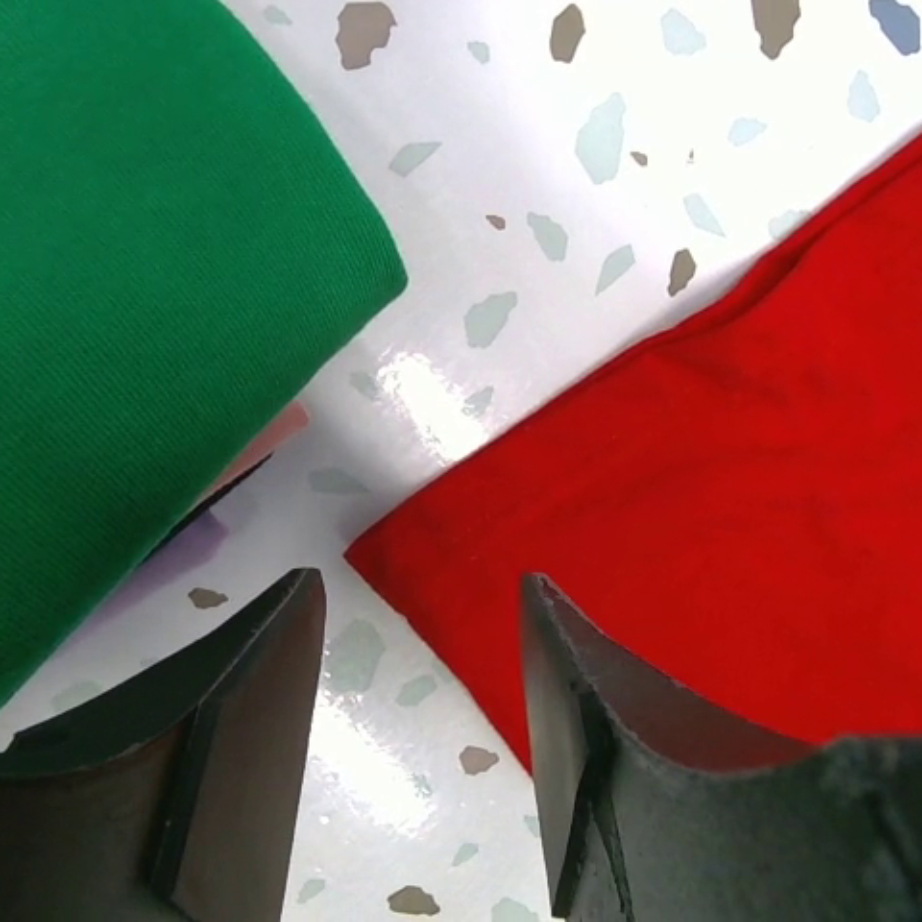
1. A puck slides from the dark green soft cloth t-shirt at 108,241 horizontally toward the right border of the image. Will it go over the image's central vertical line?
yes
2. If the two vertical halves of the frame changed places, would the part of the dark green soft cloth t-shirt at 108,241 be found to the right of the centre line?
yes
